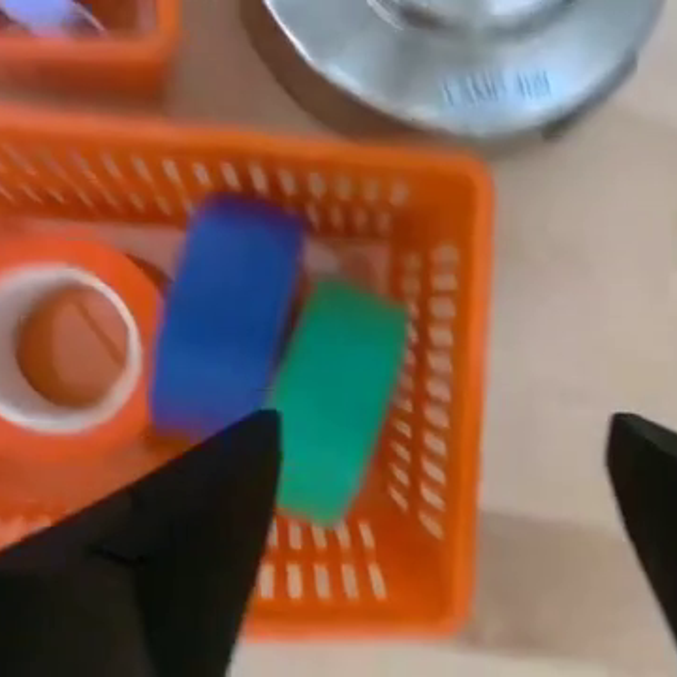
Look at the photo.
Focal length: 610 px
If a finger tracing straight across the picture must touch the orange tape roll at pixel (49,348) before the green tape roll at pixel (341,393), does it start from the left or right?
Left

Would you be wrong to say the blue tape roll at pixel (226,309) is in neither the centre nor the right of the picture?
No

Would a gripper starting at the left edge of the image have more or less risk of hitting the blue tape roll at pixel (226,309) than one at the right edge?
More

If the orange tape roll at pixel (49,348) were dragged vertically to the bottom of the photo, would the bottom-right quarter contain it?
No

